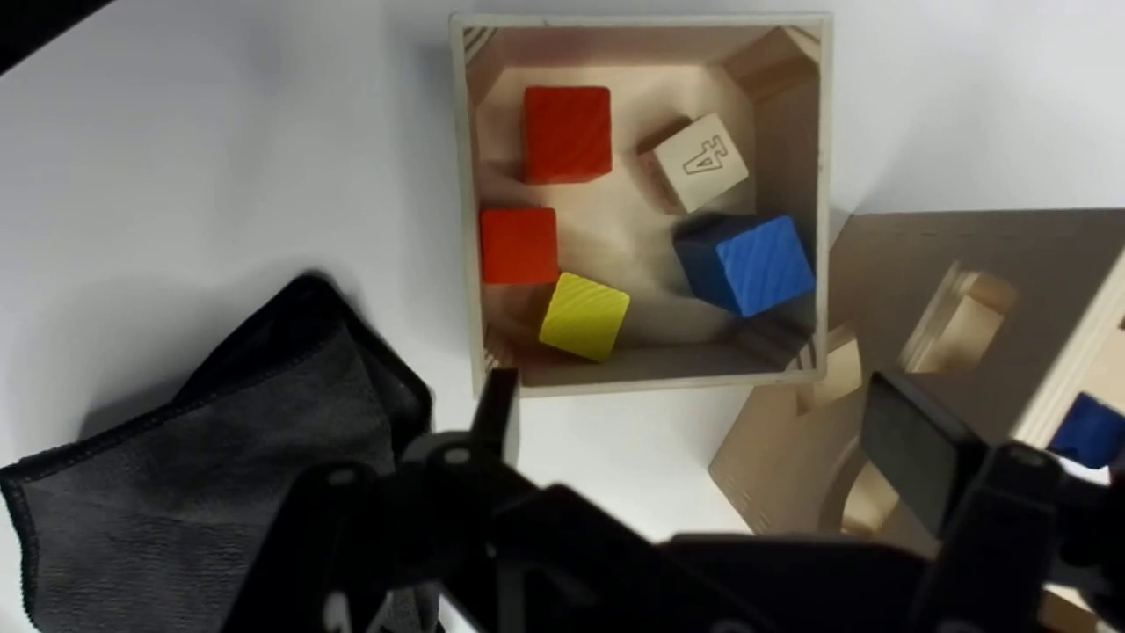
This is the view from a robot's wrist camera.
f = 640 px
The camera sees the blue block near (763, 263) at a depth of 24.0 cm.
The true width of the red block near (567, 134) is 3.2 cm.
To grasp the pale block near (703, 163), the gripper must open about 3.1 cm.
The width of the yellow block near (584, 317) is 3.1 cm.
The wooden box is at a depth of 23.8 cm.
